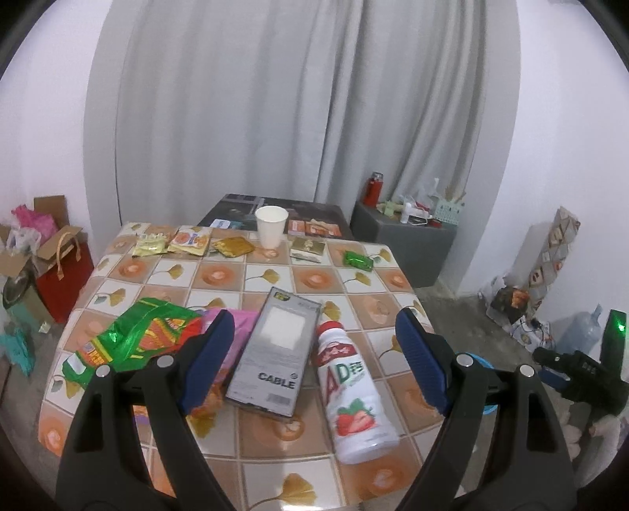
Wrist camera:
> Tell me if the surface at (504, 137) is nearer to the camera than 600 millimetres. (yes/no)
no
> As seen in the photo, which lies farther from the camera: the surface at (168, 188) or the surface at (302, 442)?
the surface at (168, 188)
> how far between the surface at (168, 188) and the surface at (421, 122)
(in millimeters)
1454 millimetres
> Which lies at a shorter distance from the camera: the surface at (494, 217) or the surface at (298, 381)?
the surface at (298, 381)
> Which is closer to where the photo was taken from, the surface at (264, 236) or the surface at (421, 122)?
the surface at (264, 236)
